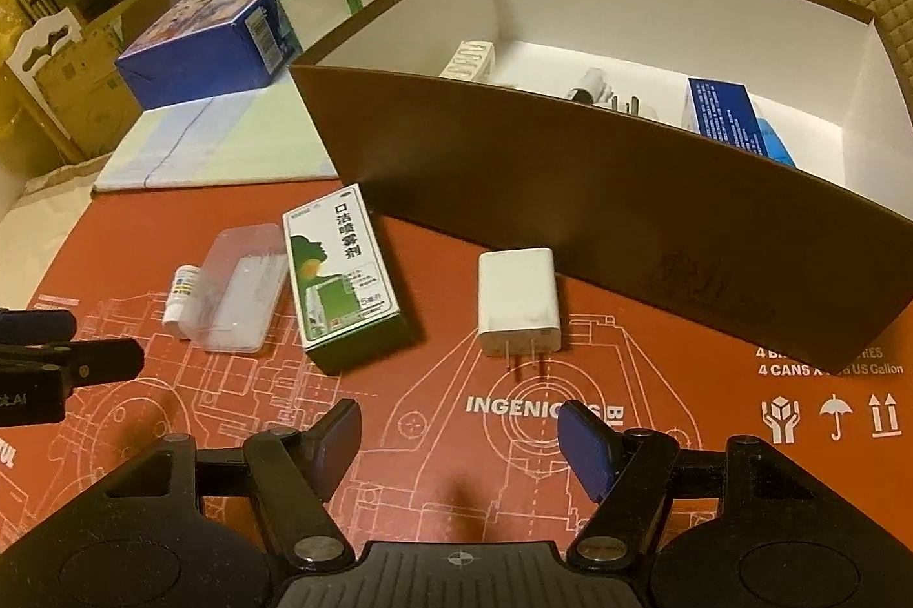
### open gripper how much for the white plug at (x=520, y=321)? Reply in plain English.
That'd be about 40 mm.

### how long the white plug at (x=520, y=321) in real life
Reply in plain English.
I'd say 56 mm.

### distance from camera to the white plug at (x=520, y=321)? Reply in plain English.
Close to 235 mm.

### camera to the brown box at (x=800, y=263) distance pls
Reply in plain English.
Depth: 166 mm.

### What is the depth value of the blue carton at (x=226, y=38)? Reply in plain English.
418 mm, roughly.

